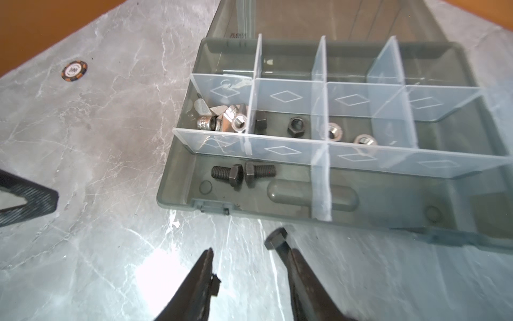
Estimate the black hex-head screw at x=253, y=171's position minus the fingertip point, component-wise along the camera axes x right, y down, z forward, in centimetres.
(0.4, -3.5, 9.5)

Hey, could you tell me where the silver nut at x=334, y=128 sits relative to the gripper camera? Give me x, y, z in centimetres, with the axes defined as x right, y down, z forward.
(9.8, -3.0, 21.2)

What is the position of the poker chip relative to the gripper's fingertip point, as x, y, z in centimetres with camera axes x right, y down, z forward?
(-28.7, -18.5, 20.1)

